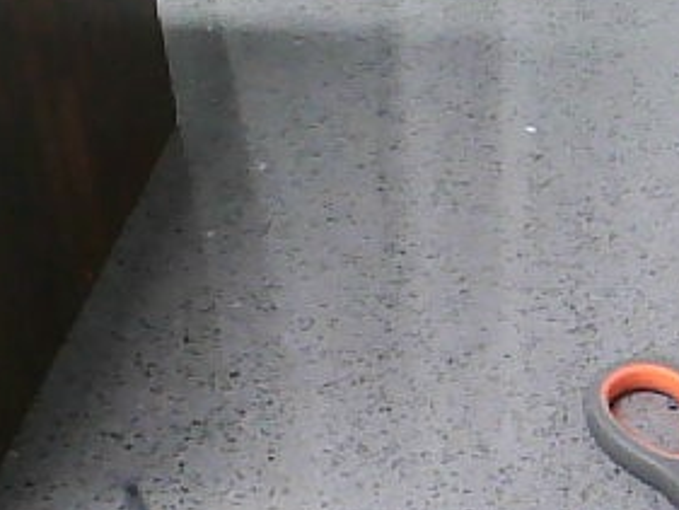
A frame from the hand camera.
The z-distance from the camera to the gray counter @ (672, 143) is 51 centimetres.
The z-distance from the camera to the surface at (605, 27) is 60 centimetres.
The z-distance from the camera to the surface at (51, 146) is 41 centimetres.
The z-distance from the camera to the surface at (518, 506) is 35 centimetres.
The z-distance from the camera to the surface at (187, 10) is 64 centimetres.
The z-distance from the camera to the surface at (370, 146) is 52 centimetres.
